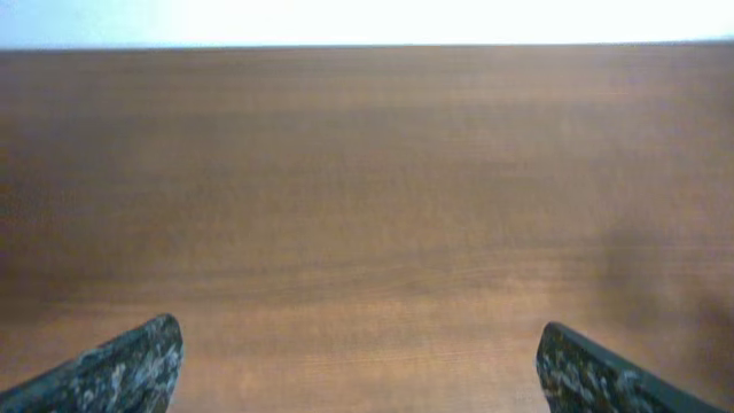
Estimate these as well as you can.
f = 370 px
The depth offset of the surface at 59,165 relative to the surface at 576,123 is -87mm.
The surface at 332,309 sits 361mm from the camera.
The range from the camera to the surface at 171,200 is 420mm.
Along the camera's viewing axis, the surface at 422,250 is 401mm out.
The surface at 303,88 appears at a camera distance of 535mm.
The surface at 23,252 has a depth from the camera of 376mm.
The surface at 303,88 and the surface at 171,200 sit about 237mm from each other.
